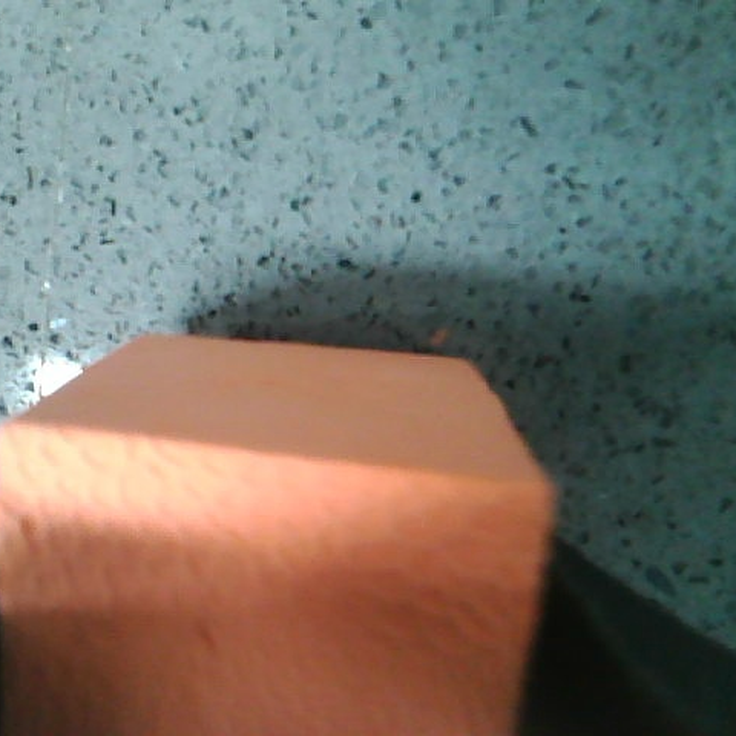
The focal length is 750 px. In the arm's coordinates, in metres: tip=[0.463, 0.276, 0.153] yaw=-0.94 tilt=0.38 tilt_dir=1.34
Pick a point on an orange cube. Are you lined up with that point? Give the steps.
Orange cube: pixel (267, 522)
Going straight down, the gripper lands at: (288, 557)
Offset right in the image ≈ 0.005 m (as if seen from straight overhead; perspective puts the point's pixel left of the landing spot)
Offset up in the image ≈ 0.016 m
Image right, in the arm's axes = (cos(yaw), sin(yaw)) = (cos(-0.94), sin(-0.94)) = (0.590, -0.808)
Image up, in the arm's axes = (-sin(yaw), cos(yaw)) = (0.808, 0.590)
Move = offset right · image right + offset up · image up = 0.005 · (0.590, -0.808) + 0.016 · (0.808, 0.590) = (0.016, 0.005) m
Target = tip + move = (0.463, 0.276) + (0.016, 0.005) = (0.479, 0.281) m
Distance to move = √(0.016² + 0.005²) = 0.017 m
Lined up (within 0.02 m)? 0.017 < 0.02, so yes
